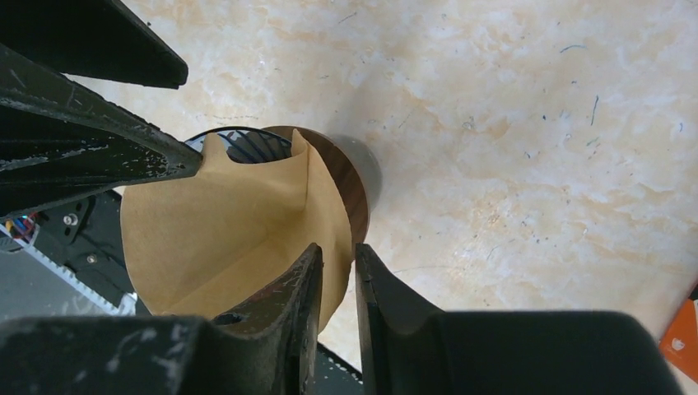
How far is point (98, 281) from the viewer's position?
1.356 feet

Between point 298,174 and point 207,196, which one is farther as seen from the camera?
point 207,196

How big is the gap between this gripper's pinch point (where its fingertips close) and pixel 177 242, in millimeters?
78

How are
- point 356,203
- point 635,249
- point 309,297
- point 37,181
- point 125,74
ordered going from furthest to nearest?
point 635,249
point 356,203
point 125,74
point 37,181
point 309,297

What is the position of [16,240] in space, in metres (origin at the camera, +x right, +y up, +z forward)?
(-0.408, -0.050, 0.431)

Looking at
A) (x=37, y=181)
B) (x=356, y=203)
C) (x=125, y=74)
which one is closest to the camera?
(x=37, y=181)

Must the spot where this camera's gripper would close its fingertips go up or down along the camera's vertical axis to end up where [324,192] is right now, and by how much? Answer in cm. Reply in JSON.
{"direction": "up", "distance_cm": 2.3}

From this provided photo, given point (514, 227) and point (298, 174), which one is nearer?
point (298, 174)

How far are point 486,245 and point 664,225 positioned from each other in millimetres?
146

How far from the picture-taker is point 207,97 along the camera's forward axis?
0.359 meters

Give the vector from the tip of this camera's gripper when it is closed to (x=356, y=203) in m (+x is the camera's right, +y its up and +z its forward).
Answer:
(0.008, 0.018, 0.051)

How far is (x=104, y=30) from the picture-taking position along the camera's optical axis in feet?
0.421

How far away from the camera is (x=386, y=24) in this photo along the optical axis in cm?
31.6

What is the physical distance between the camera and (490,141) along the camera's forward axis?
0.315 m

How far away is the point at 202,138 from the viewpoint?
0.148 meters

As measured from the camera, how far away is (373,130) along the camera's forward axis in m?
0.333

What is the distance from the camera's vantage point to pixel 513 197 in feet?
1.045

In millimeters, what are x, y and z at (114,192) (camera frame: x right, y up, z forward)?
(-265, 9, 398)

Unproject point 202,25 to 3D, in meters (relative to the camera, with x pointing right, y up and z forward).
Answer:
(-0.145, 0.173, 0.348)

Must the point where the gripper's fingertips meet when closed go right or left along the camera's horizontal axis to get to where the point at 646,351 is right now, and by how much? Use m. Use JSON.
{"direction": "right", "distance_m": 0.032}

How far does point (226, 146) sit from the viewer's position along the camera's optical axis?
0.479 feet

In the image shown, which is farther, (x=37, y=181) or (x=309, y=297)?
(x=37, y=181)

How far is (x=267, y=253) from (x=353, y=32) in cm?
23.0

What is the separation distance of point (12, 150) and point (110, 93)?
1.126ft

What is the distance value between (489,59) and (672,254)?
22.9cm

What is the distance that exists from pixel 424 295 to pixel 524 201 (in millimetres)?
128

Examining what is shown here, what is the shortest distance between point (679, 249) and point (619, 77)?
0.509 feet
